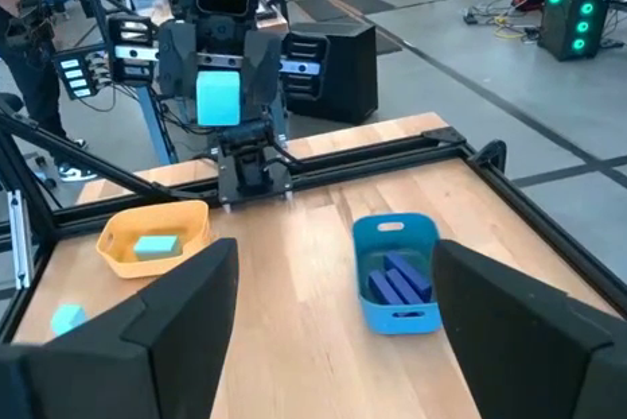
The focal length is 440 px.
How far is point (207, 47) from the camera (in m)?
0.377
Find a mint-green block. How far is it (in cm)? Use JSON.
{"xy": [218, 82], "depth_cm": 31.3}
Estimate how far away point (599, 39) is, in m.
3.164
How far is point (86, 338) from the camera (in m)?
0.061
